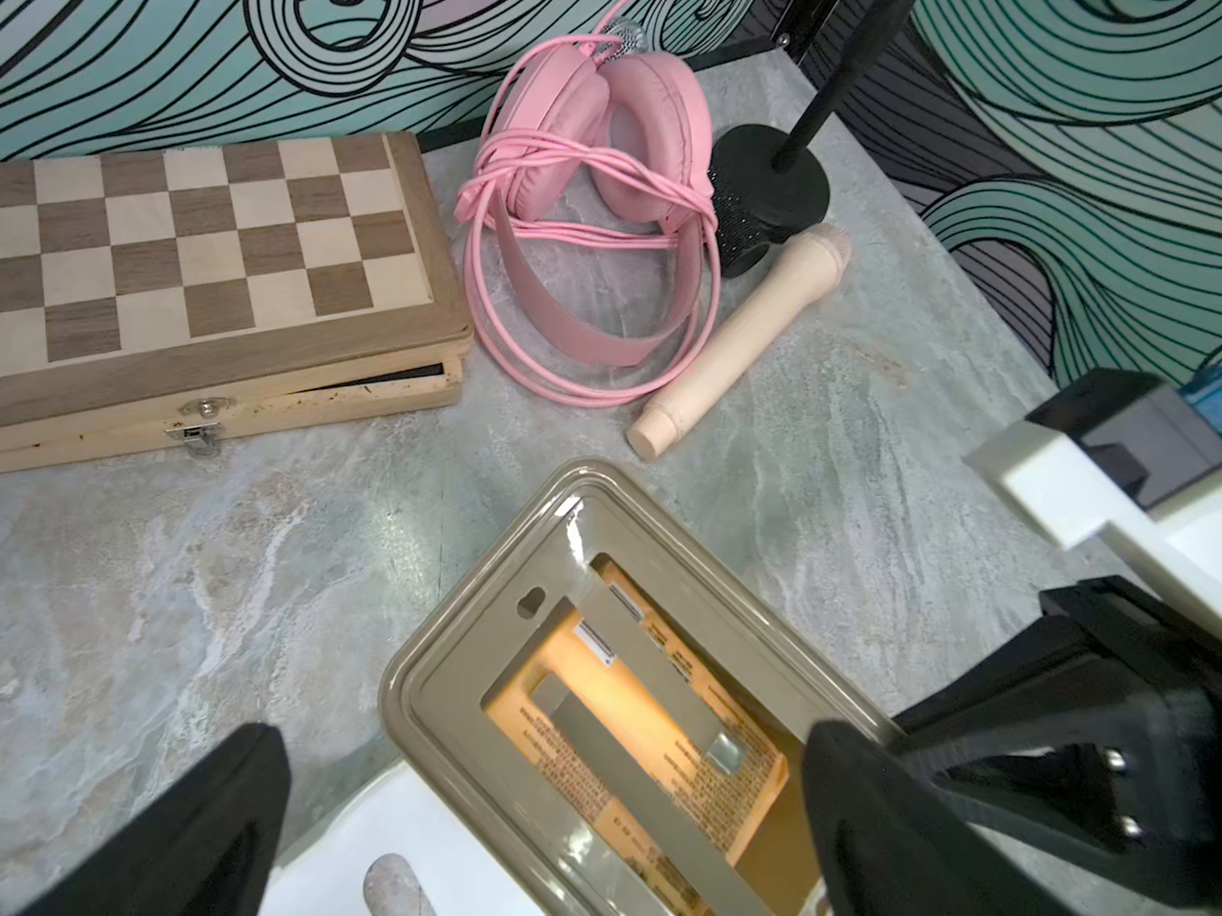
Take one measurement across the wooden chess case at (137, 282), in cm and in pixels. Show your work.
Real size ≈ 15.3 cm
Opposite edges: (127, 154), (152, 448)
Apparent size = √((152 − 127)² + (448 − 154)²) = 295 px
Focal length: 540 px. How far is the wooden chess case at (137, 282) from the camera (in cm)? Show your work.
Distance from the camera = focal length × real size ÷ apparent size = 540 × 15.3 ÷ 295 = 28.0 cm
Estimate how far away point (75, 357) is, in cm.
26.0
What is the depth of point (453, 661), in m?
0.181
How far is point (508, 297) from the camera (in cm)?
37.5
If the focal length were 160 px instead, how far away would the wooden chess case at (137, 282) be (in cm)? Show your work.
Distance from the camera = focal length × real size ÷ apparent size = 160 × 15.3 ÷ 295 = 8.3 cm
